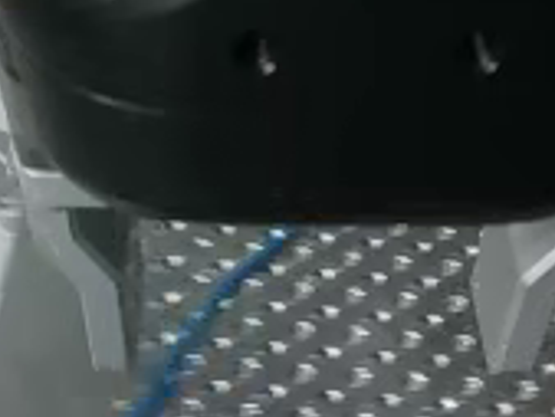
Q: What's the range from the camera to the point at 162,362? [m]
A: approximately 0.346 metres
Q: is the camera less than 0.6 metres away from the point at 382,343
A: yes
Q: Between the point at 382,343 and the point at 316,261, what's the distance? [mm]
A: approximately 47 millimetres
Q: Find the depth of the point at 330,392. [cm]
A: approximately 34.8 centimetres
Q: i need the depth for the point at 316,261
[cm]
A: approximately 39.6 centimetres
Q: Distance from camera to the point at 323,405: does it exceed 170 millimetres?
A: yes
